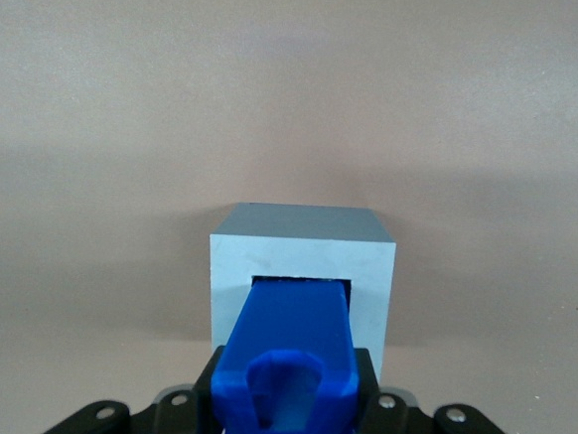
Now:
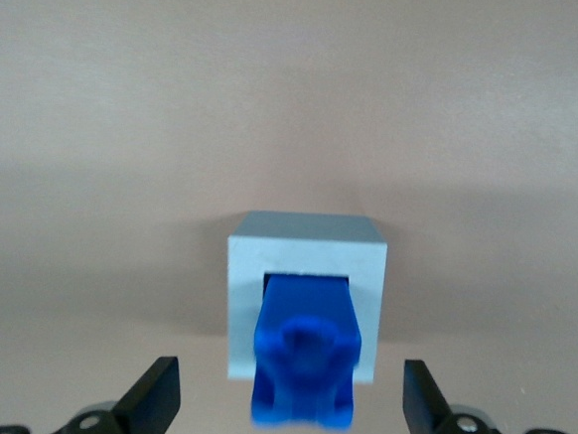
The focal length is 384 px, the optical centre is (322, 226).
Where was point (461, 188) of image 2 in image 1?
[475, 176]
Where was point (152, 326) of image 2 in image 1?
[132, 330]
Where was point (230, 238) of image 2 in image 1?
[213, 237]
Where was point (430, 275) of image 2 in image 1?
[439, 273]
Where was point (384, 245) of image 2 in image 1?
[392, 244]
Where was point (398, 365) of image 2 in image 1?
[403, 371]
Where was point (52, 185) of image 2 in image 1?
[12, 173]
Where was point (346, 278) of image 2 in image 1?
[347, 281]
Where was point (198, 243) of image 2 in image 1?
[181, 239]
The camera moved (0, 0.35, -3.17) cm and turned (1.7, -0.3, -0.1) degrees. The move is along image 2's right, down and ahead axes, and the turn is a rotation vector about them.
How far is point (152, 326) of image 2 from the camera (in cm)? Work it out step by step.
In image 1: (132, 330)
Lens distortion: small
With the camera's turn undone = (132, 330) rotated by (-1.7, 0.3, 0.1) degrees = (133, 342)
Disparity in x = 133 - 152 = -19 px
Pixels from centre = 133 - 322 = -189 px
Depth = (focal length * move right - pixels from centre * move ahead) / disparity = (384 * 0 - (-189) * (-3.17)) / (-19) = (0 - 599.13) / (-19) = -599.13 / (-19) = 31.5 cm
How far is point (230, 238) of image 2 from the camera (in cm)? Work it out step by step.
In image 1: (213, 237)
Lens distortion: small
With the camera's turn undone = (213, 237) rotated by (-1.7, 0.3, 0.1) degrees = (215, 248)
Disparity in x = 215 - 230 = -15 px
Pixels from centre = 215 - 322 = -107 px
Depth = (focal length * move right - pixels from centre * move ahead) / disparity = (384 * 0 - (-107) * (-3.17)) / (-15) = (0 - 339.19) / (-15) = -339.19 / (-15) = 22.6 cm
